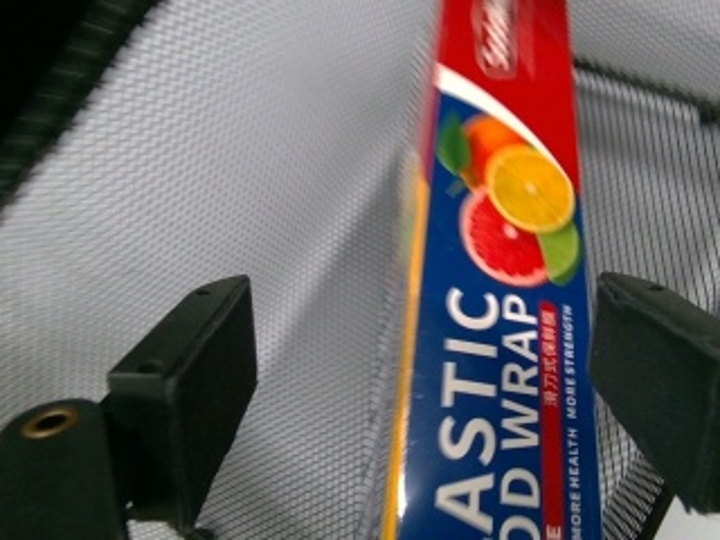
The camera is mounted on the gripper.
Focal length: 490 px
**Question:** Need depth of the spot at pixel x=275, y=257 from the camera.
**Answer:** 0.273 metres

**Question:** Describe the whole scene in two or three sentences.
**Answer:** A long red and blue box of plastic food wrap, printed with citrus fruit, lies on or against pale grey mesh fabric with dark edging. Two black gripper jaws come in from the left and right, with the box between them.

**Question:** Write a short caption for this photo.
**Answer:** Gripper reaching for a boxed household product

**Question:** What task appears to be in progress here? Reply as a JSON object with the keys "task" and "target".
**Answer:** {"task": "picking up or placing an item", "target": "box of plastic food wrap"}

